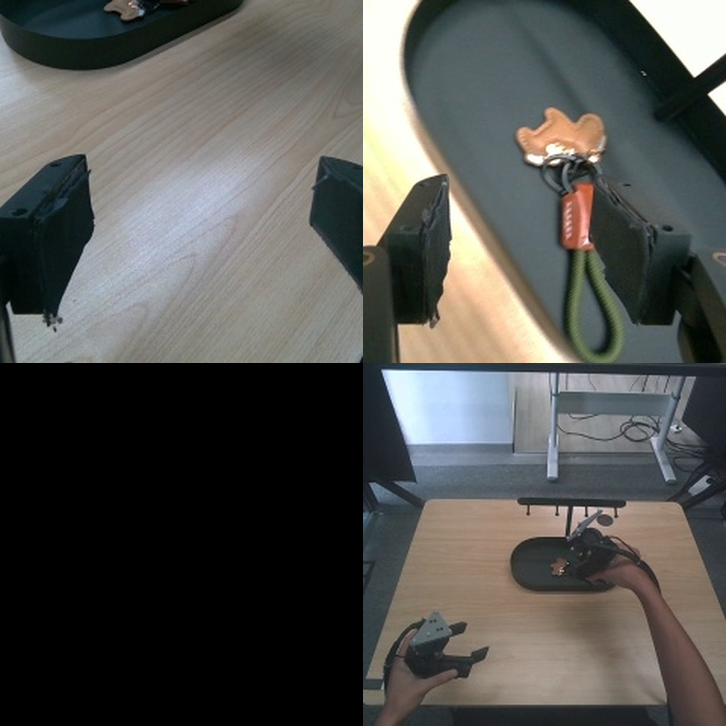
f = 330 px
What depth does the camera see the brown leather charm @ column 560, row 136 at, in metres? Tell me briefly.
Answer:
Estimated at 0.220 m.
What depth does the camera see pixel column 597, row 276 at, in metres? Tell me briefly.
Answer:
Estimated at 0.205 m.
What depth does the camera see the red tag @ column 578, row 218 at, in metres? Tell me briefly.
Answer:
Estimated at 0.205 m.
